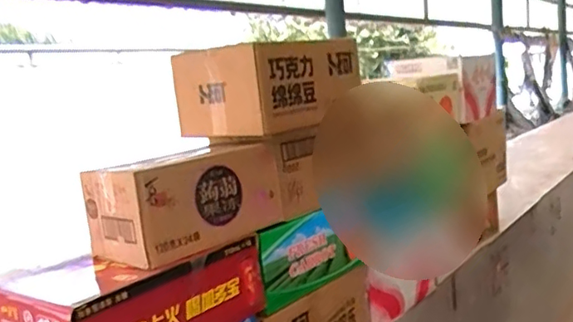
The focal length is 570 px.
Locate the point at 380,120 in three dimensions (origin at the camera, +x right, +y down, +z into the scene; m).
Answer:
(0.249, -0.106, 1.494)

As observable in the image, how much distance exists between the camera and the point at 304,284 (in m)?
1.218

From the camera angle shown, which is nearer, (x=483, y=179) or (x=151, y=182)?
(x=151, y=182)

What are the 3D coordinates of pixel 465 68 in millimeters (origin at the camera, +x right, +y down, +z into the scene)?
(641, -332, 2025)

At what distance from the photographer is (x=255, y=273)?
1.093m

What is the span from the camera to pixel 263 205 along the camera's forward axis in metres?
1.140

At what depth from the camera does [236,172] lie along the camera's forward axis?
1.088 m

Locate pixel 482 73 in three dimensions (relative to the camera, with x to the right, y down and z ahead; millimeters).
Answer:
(733, -329, 2120)

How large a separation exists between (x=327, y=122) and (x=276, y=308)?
46.5 centimetres

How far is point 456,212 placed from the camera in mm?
2068

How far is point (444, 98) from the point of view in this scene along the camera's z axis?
6.126 feet

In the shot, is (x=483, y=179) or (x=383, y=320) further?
(x=483, y=179)

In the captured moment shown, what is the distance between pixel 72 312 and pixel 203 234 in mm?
270

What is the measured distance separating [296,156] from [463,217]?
3.643 feet

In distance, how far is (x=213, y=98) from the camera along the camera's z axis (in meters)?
1.236

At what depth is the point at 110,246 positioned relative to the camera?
100.8 centimetres

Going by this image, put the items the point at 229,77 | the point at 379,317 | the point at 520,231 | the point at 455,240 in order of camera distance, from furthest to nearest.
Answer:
the point at 520,231 → the point at 455,240 → the point at 379,317 → the point at 229,77

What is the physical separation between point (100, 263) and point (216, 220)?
22.0 centimetres

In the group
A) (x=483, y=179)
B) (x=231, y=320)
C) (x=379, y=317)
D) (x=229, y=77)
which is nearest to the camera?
(x=231, y=320)

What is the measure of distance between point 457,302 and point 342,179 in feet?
2.027

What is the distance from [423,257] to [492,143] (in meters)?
0.680

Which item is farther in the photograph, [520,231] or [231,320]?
[520,231]

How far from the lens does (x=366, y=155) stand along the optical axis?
150.6 centimetres
